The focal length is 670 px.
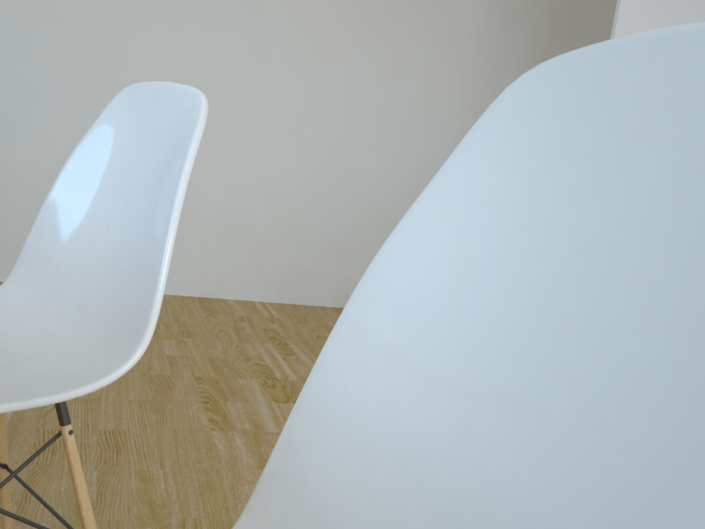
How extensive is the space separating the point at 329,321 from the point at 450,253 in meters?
3.08

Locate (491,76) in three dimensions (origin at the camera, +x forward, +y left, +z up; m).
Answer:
(3.91, -0.83, 1.11)

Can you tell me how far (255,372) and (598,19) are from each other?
3108 mm

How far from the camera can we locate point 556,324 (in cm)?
33

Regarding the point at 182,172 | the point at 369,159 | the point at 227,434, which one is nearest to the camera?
the point at 182,172

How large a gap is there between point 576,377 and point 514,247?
94mm

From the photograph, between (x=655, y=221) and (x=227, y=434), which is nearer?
(x=655, y=221)

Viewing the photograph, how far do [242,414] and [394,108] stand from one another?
219 cm

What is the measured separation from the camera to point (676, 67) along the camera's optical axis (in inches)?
12.0

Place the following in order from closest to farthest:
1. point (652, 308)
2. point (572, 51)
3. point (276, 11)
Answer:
point (652, 308) < point (572, 51) < point (276, 11)

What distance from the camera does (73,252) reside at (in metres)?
1.13

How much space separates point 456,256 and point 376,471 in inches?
5.5

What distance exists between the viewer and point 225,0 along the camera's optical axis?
333 cm

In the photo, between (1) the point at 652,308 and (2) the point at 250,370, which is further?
(2) the point at 250,370

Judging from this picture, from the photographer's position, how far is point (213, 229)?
353 cm

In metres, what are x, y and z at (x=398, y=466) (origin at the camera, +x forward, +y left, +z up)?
(0.41, -0.03, -0.12)

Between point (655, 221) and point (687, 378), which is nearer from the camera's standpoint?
point (687, 378)

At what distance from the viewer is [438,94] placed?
381cm

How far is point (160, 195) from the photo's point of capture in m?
1.01

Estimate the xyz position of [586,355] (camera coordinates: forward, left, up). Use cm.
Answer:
(31, -11, -4)

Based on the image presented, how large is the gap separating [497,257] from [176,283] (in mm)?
3290

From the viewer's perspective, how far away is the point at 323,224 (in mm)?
3730

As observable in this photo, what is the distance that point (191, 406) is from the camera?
6.92ft
